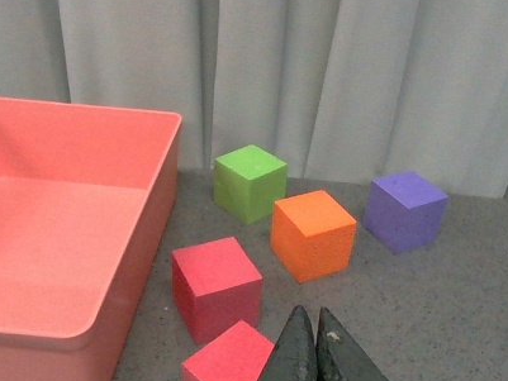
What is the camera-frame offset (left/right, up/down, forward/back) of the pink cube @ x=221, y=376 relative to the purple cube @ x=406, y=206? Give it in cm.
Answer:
left 17.7 cm, then down 12.2 cm, then back 18.6 cm
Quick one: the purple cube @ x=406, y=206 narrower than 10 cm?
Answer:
yes
